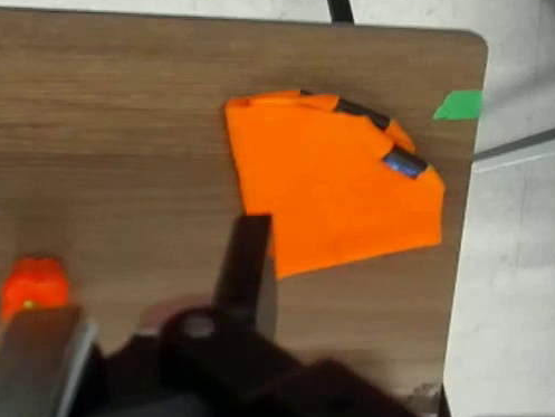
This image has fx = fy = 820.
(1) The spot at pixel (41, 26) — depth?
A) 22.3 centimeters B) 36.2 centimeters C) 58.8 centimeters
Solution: C)
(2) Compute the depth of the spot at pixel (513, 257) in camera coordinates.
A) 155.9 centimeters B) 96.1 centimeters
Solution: A)
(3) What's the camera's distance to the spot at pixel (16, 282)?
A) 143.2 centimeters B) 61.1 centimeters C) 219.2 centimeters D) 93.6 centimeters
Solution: B)
